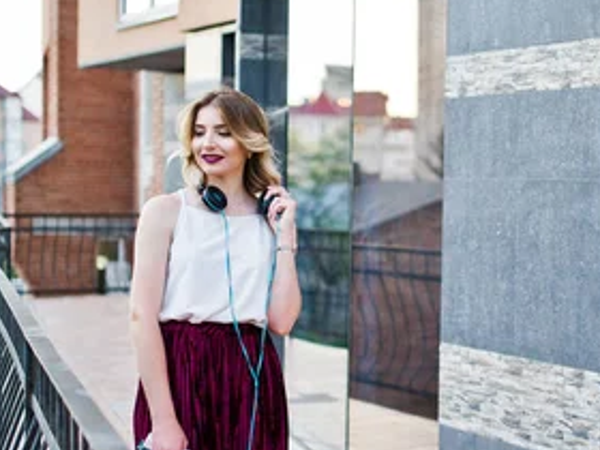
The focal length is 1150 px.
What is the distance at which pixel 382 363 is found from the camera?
687 centimetres

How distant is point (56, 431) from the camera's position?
9.35ft

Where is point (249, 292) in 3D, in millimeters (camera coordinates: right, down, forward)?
(-144, 196, 3358)

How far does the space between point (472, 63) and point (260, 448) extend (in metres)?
2.15

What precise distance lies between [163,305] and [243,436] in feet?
1.46

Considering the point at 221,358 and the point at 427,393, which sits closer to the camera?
the point at 221,358

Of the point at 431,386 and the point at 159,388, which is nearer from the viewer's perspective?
the point at 159,388

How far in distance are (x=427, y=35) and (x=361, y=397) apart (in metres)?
2.15

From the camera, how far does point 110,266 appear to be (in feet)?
65.3

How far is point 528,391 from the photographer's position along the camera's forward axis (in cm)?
449

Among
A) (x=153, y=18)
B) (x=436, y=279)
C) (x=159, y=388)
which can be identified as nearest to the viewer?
(x=159, y=388)

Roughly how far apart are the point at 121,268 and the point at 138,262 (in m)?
16.6

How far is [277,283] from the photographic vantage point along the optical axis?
3420mm

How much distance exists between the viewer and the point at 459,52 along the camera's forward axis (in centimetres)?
492

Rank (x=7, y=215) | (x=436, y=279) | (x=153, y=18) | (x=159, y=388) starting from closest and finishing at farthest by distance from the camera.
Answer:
(x=159, y=388) < (x=436, y=279) < (x=153, y=18) < (x=7, y=215)

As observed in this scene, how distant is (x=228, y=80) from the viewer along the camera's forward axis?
30.8 ft

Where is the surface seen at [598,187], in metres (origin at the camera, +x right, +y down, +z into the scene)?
(1.09, -0.14, 4.13)

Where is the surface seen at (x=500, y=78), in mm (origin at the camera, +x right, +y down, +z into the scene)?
(821, -604, 4671)

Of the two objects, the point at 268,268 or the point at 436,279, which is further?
the point at 436,279

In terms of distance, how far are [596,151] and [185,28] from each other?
636cm

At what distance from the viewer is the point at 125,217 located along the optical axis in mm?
21034

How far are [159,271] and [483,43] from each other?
2078mm

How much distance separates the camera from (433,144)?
7.07 m
